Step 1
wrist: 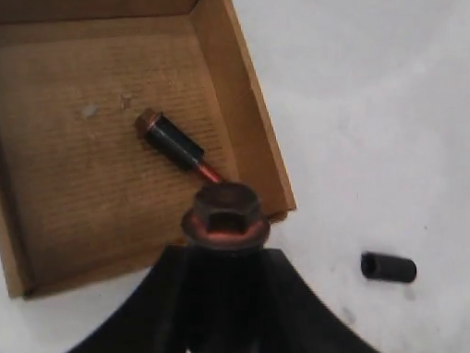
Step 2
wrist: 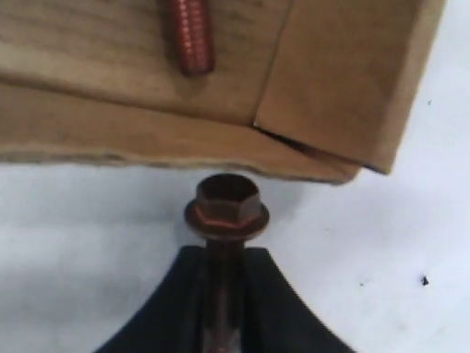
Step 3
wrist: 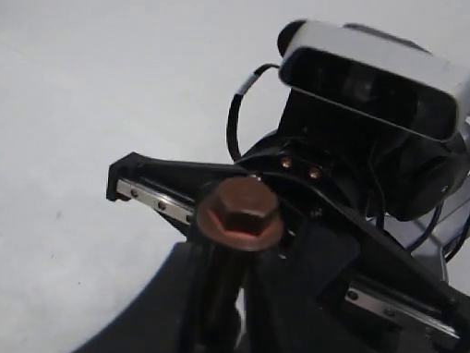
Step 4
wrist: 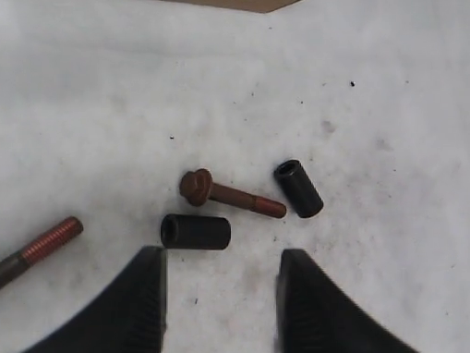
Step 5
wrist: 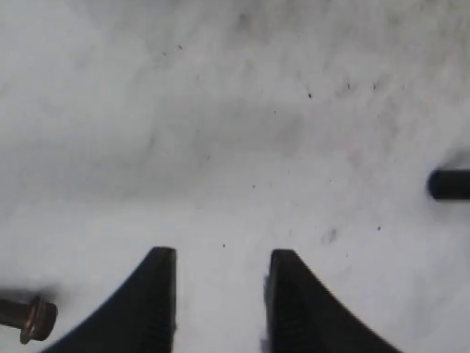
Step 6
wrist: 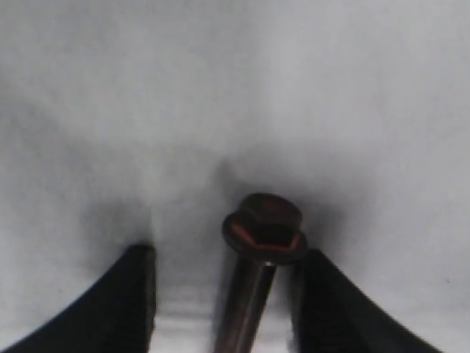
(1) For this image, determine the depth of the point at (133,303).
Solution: Around 9.6 cm.
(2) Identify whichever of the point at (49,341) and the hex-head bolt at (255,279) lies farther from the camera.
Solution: The hex-head bolt at (255,279), I'd say.
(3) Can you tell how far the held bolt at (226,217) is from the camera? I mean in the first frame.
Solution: Its depth is about 10.1 cm.
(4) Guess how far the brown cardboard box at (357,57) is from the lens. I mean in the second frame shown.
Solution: Approximately 9.6 cm.
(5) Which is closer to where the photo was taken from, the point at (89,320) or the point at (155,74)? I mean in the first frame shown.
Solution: the point at (89,320)
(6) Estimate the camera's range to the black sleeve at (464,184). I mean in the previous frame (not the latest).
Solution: I'd estimate 26.7 cm.
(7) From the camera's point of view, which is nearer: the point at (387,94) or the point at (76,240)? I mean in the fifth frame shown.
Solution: the point at (76,240)
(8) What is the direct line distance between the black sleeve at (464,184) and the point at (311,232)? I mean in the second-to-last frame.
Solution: ~9.3 cm
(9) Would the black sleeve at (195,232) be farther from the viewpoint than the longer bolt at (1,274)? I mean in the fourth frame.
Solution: Yes
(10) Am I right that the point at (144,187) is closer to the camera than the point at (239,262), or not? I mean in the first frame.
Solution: No
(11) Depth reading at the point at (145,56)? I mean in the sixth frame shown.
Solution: Around 9.0 cm.
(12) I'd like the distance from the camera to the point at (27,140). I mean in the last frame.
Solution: That's 9.4 cm.
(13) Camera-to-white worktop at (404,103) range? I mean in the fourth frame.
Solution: About 36.0 cm from the camera.
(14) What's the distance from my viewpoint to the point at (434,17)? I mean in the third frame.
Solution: It's 60.5 cm away.
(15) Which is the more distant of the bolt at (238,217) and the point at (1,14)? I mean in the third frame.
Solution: Farther: the point at (1,14)
